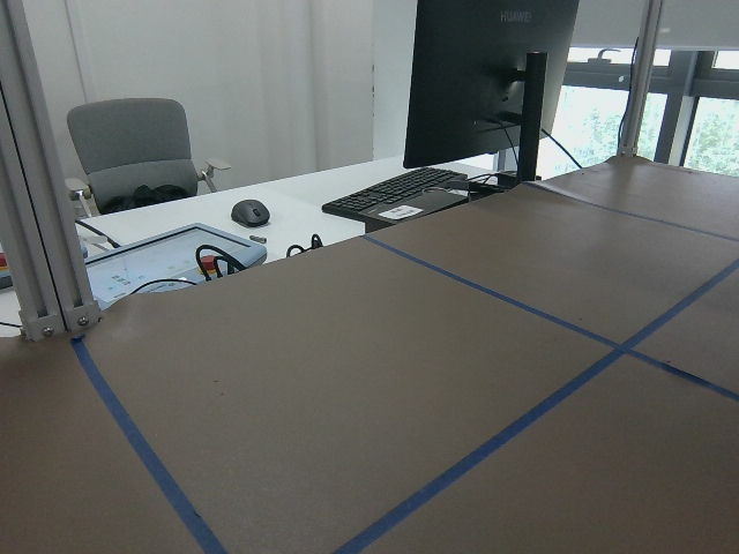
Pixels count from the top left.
<question>What's the camera's distance to the surface at 689,317?</question>
<answer>56.7cm</answer>
<question>Of the surface at 132,137 and the surface at 310,191, which has the smaller depth?</question>
<answer>the surface at 310,191</answer>
<question>Compare the surface at 635,404 with the surface at 221,531: which one is closer to the camera?</question>
<answer>the surface at 221,531</answer>
<question>What's the length of the vector from the surface at 310,191 to the surface at 172,413?</question>
<answer>97.1cm</answer>
<question>From the camera, how far is the surface at 715,404?</question>
<answer>43.8cm</answer>
<question>Can you measure the surface at 715,404 to the surface at 689,317?</question>
<answer>15.4cm</answer>
<question>Find the distance between the surface at 635,404 and the surface at 132,137.</question>
<answer>212.3cm</answer>
